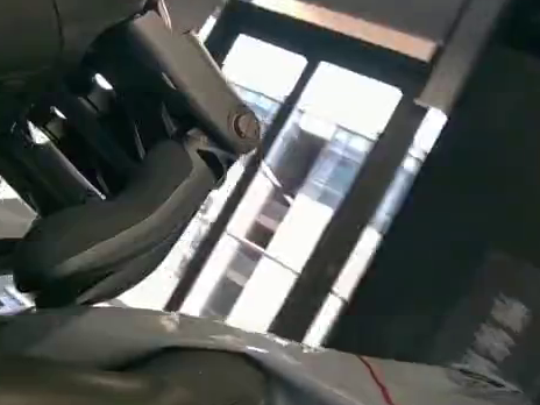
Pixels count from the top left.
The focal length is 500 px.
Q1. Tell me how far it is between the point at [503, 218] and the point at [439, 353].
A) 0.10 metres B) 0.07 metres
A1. B) 0.07 metres

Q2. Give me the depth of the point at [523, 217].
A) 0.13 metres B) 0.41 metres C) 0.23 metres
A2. C) 0.23 metres

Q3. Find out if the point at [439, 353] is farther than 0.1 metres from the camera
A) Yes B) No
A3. A) Yes

